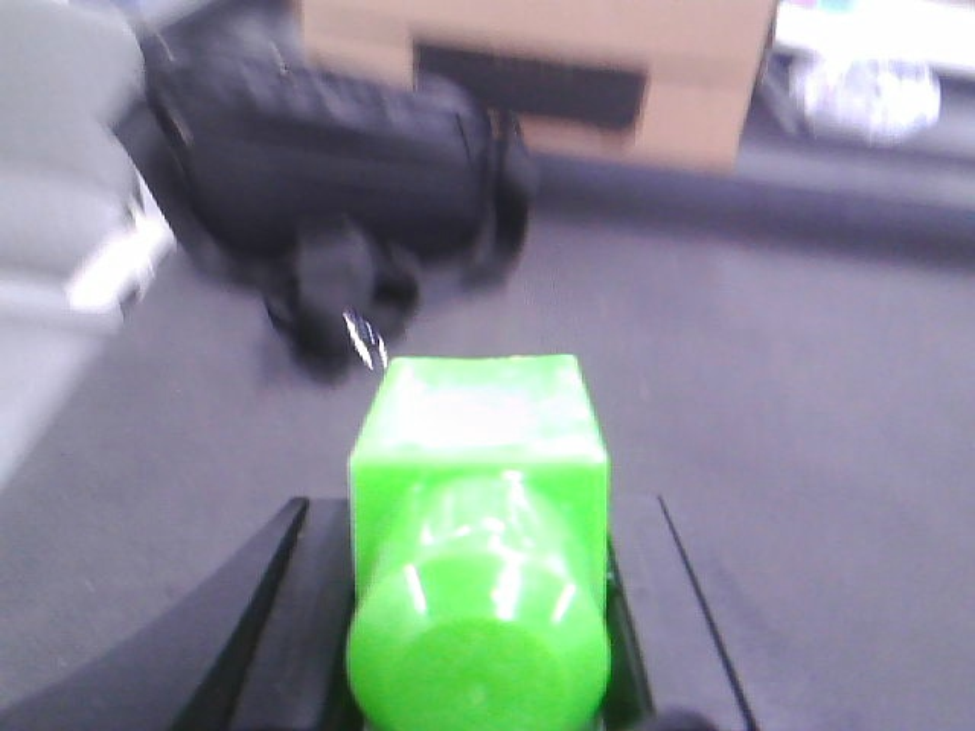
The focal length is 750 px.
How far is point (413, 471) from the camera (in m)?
0.09
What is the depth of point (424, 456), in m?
0.09
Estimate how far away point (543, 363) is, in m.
0.12
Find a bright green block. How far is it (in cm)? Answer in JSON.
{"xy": [479, 468], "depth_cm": 9.0}
